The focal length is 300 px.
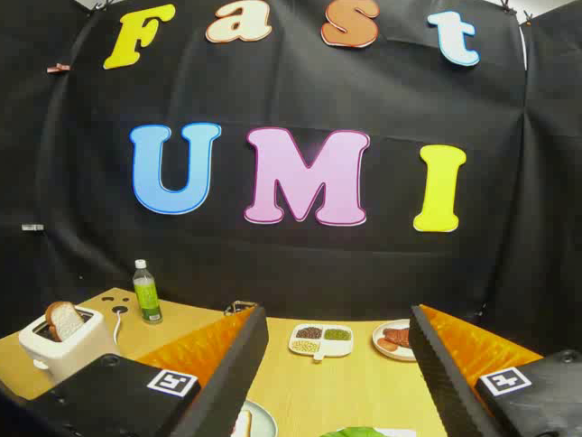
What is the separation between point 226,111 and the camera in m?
0.85

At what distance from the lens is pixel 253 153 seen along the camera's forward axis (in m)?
0.86

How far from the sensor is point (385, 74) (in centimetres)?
78.1

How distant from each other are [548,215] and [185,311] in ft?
3.97

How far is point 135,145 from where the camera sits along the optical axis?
889mm

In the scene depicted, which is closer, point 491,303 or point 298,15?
point 298,15

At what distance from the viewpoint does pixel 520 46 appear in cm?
69.7

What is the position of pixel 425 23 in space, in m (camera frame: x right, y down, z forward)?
(0.434, -0.771, 0.730)

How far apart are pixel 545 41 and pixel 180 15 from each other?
138.1 cm

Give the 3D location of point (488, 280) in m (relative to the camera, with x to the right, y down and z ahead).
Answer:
(0.682, 0.275, 0.862)

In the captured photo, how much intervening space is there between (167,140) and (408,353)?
0.98 meters

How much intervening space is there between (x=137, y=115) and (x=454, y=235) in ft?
3.82

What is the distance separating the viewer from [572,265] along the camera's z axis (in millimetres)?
561

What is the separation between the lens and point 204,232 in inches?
35.73

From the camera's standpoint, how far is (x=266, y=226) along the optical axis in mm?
886

